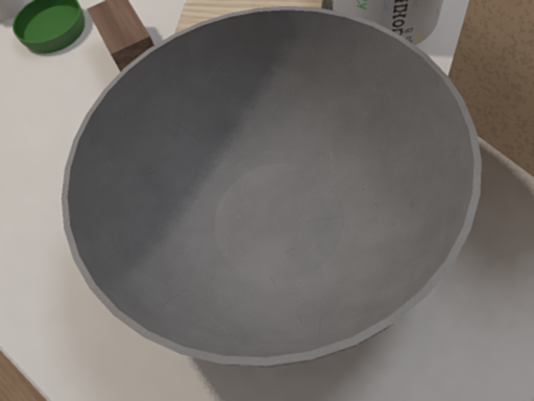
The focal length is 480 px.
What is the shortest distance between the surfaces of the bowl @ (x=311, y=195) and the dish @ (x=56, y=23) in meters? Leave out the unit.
0.152
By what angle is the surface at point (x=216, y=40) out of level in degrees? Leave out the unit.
82
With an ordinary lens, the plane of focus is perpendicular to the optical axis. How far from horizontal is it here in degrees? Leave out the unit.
29
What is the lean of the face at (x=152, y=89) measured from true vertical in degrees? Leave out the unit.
18
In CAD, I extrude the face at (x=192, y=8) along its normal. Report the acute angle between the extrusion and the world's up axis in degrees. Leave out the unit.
0
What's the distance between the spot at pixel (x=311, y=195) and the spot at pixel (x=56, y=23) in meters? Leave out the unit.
0.274
